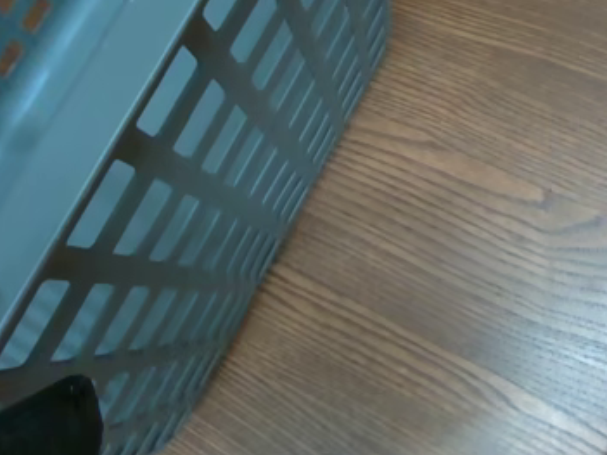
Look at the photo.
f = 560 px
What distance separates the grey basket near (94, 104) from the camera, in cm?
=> 14.3 cm.
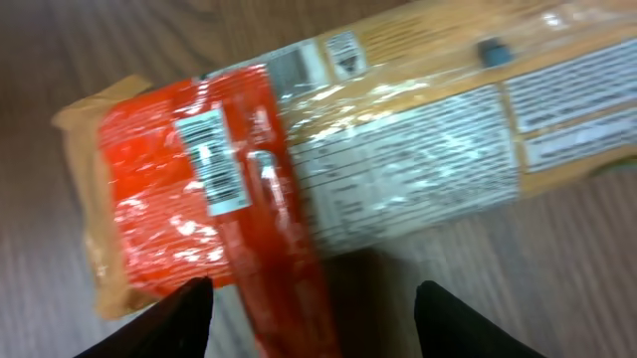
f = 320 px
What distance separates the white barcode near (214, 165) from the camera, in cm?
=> 10.5 cm.
